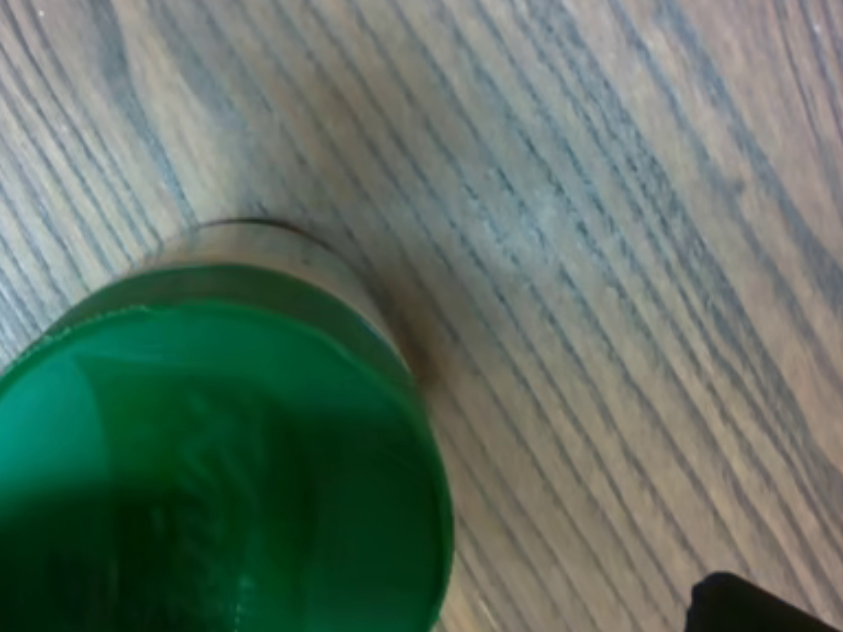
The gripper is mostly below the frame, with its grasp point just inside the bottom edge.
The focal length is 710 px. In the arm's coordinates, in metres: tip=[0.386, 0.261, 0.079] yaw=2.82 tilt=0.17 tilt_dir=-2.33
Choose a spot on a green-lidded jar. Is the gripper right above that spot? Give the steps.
Green-lidded jar: pixel (196, 521)
Going straight down, the gripper lands at: (347, 607)
Offset right in the image: about -0.019 m
Offset up in the image: about 0.015 m
Image right, in the arm's axes = (cos(yaw), sin(yaw)) = (cos(2.82), sin(2.82)) = (-0.949, 0.316)
Image up, in the arm's axes = (-sin(yaw), cos(yaw)) = (-0.316, -0.949)
Move = offset right * image right + offset up * image up = -0.019 * (-0.949, 0.316) + 0.015 * (-0.316, -0.949) = (0.013, -0.020) m
Target = tip + move = (0.386, 0.261) + (0.013, -0.020) = (0.399, 0.241) m
Distance to move = sqrt(0.013^2 + (-0.020)^2) = 0.024 m
Lined up (within 0.02 m)? 0.024 >= 0.02, so no
